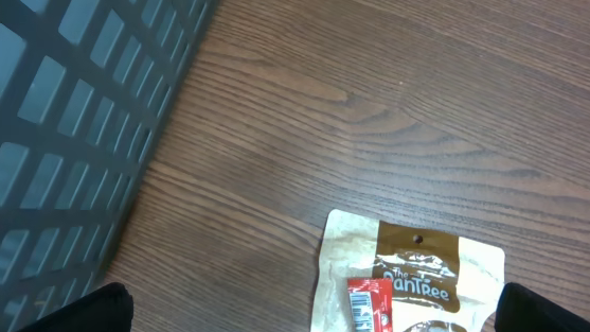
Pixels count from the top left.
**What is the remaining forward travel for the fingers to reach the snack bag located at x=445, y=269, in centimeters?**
14.7 centimeters

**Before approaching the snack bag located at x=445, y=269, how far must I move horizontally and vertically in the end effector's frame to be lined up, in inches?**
4.4 inches to the right; 4.5 inches down

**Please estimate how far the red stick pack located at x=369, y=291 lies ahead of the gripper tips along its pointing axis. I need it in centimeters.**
12.7 centimeters

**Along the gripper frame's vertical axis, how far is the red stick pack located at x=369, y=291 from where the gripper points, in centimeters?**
11.7 centimeters down

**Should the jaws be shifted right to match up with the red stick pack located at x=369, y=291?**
yep

